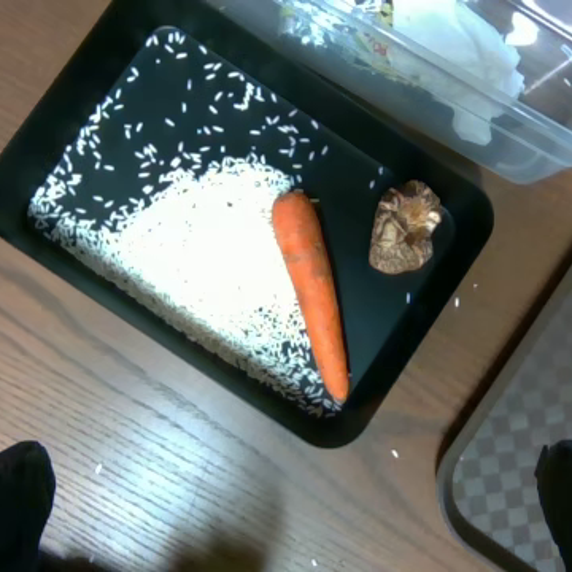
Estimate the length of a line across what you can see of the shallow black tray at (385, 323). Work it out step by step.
Physical span ≈ 28.1 cm
Edge pixels: (52, 85), (425, 334)
Span in pixels = √((425 − 52)² + (334 − 85)²) = 448 px
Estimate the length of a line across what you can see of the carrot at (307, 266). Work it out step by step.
Physical span ≈ 13.6 cm
Edge pixels: (287, 194), (346, 399)
Span in pixels = √((346 − 287)² + (399 − 194)²) = 213 px
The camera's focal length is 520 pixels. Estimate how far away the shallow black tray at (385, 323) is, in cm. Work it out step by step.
Distance = focal length × physical span / span in pixels = 520 × 28.1 / 448 = 32.6 cm
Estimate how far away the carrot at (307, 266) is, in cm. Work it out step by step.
Distance = focal length × physical span / span in pixels = 520 × 13.6 / 213 = 33.2 cm
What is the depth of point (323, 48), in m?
0.342
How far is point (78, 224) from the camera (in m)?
0.345
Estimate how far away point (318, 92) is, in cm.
34.1
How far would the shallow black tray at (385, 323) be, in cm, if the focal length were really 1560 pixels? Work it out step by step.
Distance = focal length × physical span / span in pixels = 1560 × 28.1 / 448 = 97.8 cm
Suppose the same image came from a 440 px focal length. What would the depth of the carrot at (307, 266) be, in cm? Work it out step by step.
Distance = focal length × physical span / span in pixels = 440 × 13.6 / 213 = 28.1 cm
